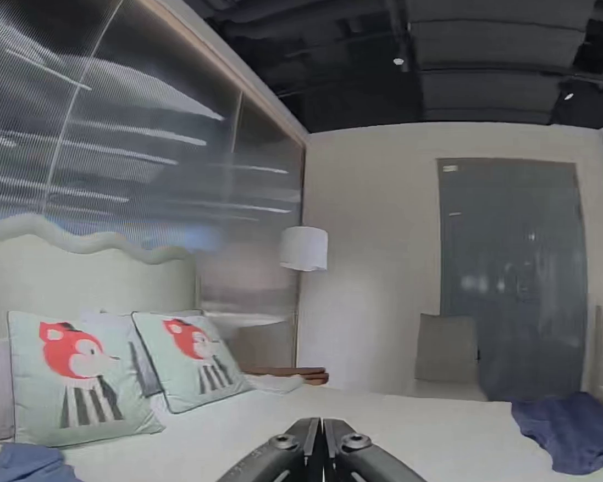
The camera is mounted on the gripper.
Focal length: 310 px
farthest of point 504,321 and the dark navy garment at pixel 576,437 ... Point 504,321.
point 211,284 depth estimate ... 1.93 m.
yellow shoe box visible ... N.
